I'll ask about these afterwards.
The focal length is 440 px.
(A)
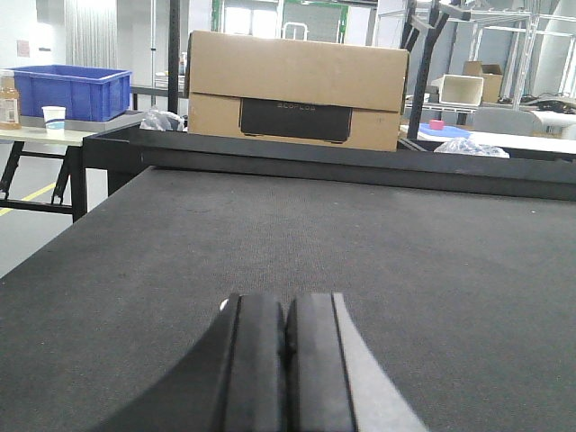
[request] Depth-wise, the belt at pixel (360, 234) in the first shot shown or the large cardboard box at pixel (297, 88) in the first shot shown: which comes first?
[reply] the belt
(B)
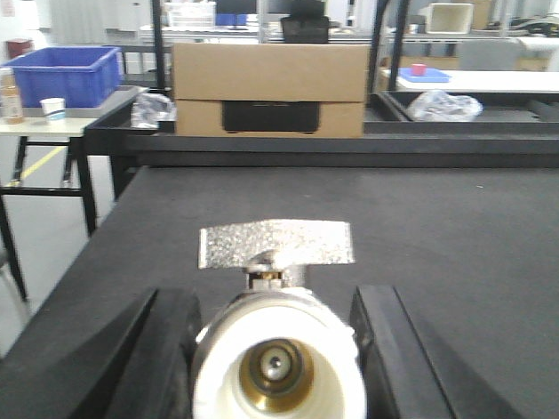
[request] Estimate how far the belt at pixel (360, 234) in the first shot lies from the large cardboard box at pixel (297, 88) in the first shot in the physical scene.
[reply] ~39.9 cm
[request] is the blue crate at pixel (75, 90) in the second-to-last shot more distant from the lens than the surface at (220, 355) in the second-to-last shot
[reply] yes
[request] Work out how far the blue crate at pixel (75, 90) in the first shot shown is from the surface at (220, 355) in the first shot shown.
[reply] ~150.5 cm
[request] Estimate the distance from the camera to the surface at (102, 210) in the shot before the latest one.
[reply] ~69.5 cm
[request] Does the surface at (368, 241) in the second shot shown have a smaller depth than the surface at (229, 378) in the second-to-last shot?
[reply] no
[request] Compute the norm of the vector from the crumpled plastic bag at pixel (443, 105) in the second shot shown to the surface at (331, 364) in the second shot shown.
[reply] ~172.2 cm
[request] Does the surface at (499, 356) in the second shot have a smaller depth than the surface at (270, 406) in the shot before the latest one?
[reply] no
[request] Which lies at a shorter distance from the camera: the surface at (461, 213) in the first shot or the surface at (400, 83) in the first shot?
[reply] the surface at (461, 213) in the first shot
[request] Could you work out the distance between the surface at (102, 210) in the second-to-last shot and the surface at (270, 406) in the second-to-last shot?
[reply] ~67.9 cm
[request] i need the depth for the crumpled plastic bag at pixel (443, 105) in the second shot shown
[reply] ~164.9 cm
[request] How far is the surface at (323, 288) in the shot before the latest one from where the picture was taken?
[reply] ~48.5 cm
